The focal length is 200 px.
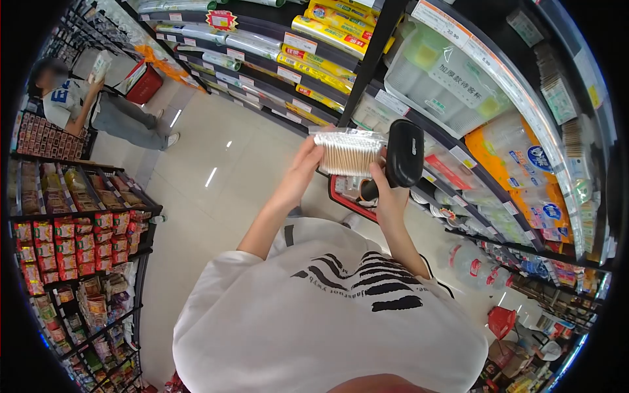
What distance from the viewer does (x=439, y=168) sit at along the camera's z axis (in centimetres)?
67.9

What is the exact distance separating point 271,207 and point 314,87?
1.643 feet

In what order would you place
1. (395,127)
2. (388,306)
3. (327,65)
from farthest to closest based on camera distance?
(327,65) > (395,127) > (388,306)

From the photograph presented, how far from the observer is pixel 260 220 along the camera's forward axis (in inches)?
13.22

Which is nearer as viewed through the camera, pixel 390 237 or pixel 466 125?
pixel 390 237

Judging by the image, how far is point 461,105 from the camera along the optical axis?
344 mm

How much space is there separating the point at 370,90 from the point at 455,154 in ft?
1.024

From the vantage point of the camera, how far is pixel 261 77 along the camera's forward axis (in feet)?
2.706

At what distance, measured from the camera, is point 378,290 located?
26.0 centimetres

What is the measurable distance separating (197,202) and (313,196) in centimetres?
92.4

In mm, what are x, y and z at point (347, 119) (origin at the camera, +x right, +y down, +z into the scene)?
(111, -257, 684)

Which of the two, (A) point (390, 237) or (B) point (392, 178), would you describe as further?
(A) point (390, 237)

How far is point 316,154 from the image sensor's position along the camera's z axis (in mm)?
304

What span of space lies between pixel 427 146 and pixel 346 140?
17.12 inches

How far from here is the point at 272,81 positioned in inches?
32.43

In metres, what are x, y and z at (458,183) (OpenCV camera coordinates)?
(0.585, -0.031, 0.679)

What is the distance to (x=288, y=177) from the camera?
0.306 m

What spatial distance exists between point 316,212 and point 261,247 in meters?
1.131

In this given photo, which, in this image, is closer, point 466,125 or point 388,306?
point 388,306

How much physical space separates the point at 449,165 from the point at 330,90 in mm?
500

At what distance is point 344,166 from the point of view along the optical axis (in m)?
0.333

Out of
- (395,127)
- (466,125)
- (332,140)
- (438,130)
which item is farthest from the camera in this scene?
(438,130)

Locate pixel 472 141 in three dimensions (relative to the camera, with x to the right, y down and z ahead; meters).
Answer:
(0.425, -0.134, 0.415)
